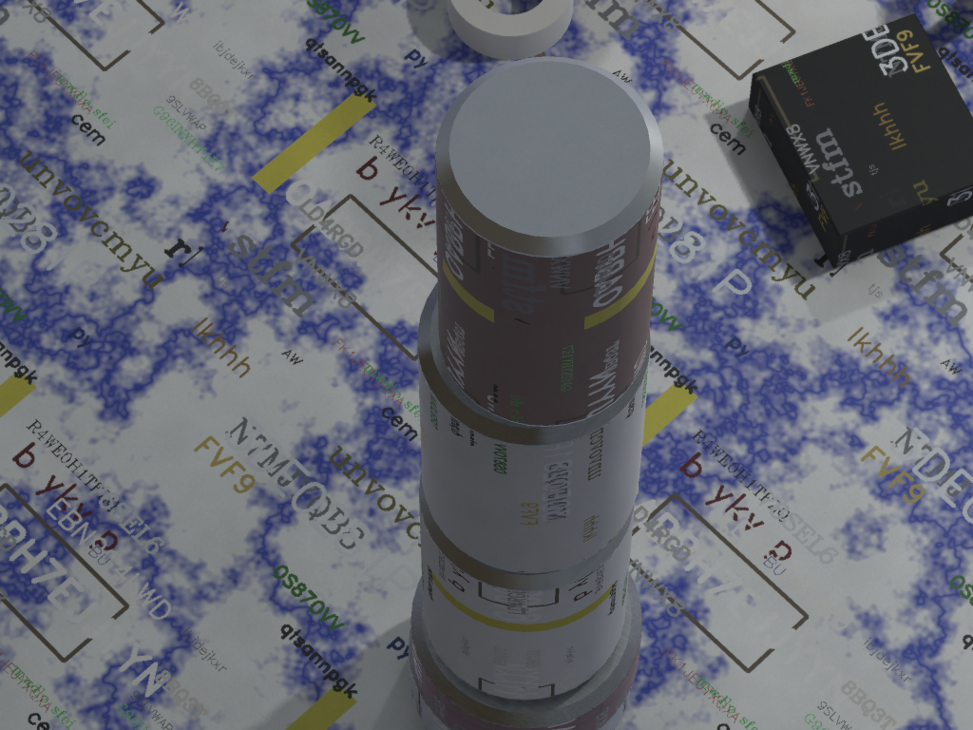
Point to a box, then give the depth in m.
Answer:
[869, 139], 1.554 m

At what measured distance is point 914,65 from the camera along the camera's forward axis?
1.569 meters

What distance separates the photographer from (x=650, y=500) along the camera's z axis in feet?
4.969

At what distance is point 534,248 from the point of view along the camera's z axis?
110.0cm

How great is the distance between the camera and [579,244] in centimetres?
110.1

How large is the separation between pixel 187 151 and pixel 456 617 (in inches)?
12.26

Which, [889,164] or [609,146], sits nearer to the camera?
[609,146]

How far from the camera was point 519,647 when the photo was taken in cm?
135.3

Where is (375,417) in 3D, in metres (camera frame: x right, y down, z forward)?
(-0.044, 0.021, 1.530)

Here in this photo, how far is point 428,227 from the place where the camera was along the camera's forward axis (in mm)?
1568

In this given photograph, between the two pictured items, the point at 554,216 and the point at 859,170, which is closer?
the point at 554,216

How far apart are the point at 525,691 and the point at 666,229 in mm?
254

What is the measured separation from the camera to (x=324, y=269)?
155.9 centimetres

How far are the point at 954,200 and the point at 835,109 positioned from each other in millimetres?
60

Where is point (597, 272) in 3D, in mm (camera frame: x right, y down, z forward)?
(32, -27, 1116)

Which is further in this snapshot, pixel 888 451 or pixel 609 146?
pixel 888 451

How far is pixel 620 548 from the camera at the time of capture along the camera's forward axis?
4.332 feet

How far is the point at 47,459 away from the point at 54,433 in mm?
11
